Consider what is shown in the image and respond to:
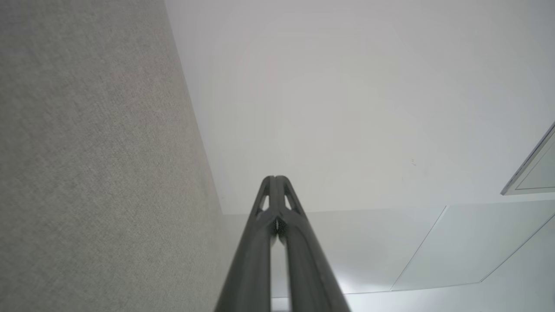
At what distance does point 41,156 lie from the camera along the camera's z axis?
0.117 m

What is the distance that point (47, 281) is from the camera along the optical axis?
119mm

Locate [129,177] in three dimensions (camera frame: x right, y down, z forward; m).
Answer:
(-0.127, 0.025, 0.184)

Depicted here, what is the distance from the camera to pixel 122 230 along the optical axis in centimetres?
17.6

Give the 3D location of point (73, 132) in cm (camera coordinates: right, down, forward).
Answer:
(-13.3, -1.1, 13.6)

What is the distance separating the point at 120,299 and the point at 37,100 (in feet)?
0.545

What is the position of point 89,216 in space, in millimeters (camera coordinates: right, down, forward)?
(-133, 48, 147)

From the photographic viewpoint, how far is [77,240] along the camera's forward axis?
138 mm

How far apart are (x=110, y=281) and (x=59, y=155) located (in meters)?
0.109

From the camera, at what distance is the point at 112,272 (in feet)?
0.544

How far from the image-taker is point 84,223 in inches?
5.66

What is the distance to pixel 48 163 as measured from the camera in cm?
12.1

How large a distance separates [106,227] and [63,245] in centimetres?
3.2

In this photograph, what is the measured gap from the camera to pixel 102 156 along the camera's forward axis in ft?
0.519

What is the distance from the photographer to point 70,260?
0.437ft

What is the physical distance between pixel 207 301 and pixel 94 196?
0.323 meters
